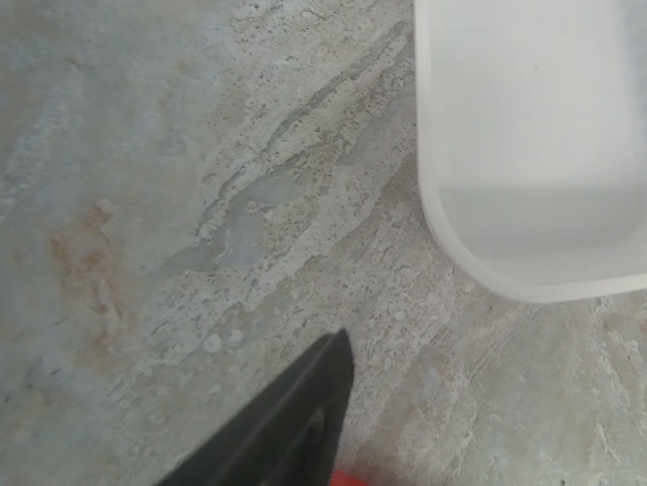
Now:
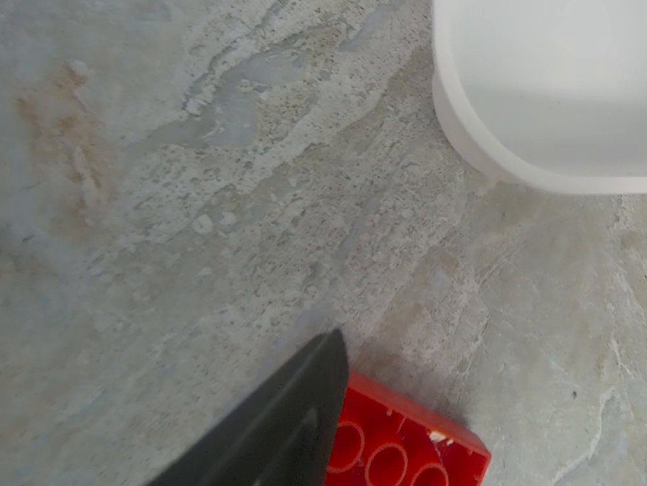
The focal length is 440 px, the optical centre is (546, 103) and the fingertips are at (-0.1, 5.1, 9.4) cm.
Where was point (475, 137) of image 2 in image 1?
[450, 251]
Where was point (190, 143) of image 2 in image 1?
[202, 266]
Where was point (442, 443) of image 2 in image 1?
out of view
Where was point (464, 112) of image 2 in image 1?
[440, 226]
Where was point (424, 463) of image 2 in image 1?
out of view
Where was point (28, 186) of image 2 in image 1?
[58, 321]
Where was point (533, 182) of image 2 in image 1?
[506, 294]
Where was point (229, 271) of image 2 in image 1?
[236, 386]
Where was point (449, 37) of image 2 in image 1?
[430, 151]
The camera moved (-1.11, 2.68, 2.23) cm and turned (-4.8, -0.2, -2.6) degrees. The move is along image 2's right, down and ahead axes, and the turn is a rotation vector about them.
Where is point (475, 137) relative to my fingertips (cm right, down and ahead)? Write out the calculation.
Same point in image 1: (450, 251)
Lens distortion: small, but non-square pixels can throw off triangulation
Depth by eye ≈ 13.8 cm
Right of the camera = (x − centre x) × depth ÷ focal length = (475 − 546) × 13.8 ÷ 440 = -2.2 cm
Down from the camera = (y − centre y) × depth ÷ focal length = (137 − 103) × 13.8 ÷ 440 = 1.1 cm
From the fingertips = (right, down, depth) − fingertips = (-2.2, 1.1, 13.8) − (-0.1, 5.1, 9.4) = (-2.1, -4.0, 4.4) cm
Is that point where the fingertips would close? no
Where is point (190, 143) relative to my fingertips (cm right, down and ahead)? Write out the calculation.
Same point in image 1: (202, 266)
Lens distortion: small, but non-square pixels can throw off triangulation
Depth by eye ≈ 16.1 cm
Right of the camera = (x − centre x) × depth ÷ focal length = (190 − 546) × 16.1 ÷ 440 = -13.0 cm
Down from the camera = (y − centre y) × depth ÷ focal length = (143 − 103) × 16.1 ÷ 440 = 1.5 cm
From the fingertips = (right, down, depth) − fingertips = (-13.0, 1.5, 16.1) − (-0.1, 5.1, 9.4) = (-12.9, -3.6, 6.7) cm
Is that point where the fingertips would close? no
